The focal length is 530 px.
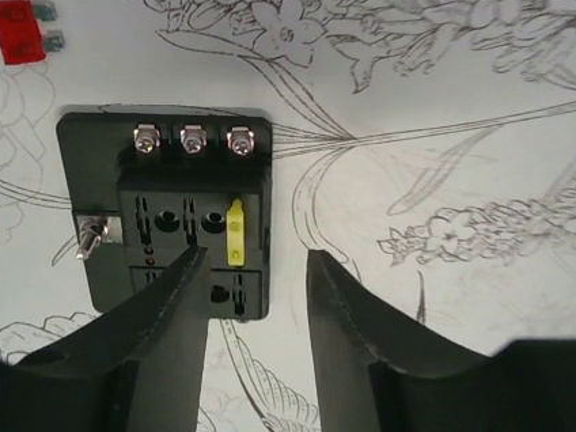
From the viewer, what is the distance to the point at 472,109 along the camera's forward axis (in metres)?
0.170

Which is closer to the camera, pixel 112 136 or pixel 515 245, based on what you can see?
pixel 112 136

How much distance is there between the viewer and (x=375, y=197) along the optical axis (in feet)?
0.617

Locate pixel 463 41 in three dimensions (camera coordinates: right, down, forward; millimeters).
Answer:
(52, -52, 158)

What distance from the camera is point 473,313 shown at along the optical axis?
21.9 cm

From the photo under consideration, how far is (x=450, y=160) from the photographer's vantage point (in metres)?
0.180

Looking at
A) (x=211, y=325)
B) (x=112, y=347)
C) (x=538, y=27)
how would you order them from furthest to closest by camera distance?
(x=211, y=325) > (x=538, y=27) > (x=112, y=347)

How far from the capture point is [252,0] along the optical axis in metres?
0.151

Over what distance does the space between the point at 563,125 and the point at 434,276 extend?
0.232 ft

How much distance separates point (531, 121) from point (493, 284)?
0.224 feet

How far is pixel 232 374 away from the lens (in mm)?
240

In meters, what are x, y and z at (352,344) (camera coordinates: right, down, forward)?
(0.010, 0.019, 0.081)

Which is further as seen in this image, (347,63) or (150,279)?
(150,279)

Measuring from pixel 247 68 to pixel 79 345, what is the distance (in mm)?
107

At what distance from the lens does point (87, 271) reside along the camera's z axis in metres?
0.201

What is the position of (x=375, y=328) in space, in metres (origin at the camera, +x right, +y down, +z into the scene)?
(0.014, 0.018, 0.089)

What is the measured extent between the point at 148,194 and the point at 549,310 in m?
0.164

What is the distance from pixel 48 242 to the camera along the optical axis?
19.9 centimetres

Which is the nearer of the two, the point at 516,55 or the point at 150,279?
the point at 516,55

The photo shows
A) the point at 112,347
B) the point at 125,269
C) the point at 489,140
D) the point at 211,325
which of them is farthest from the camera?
the point at 211,325

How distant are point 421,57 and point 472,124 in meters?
0.029

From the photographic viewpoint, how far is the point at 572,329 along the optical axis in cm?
22.4

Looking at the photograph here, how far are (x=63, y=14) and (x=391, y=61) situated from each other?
10.0cm
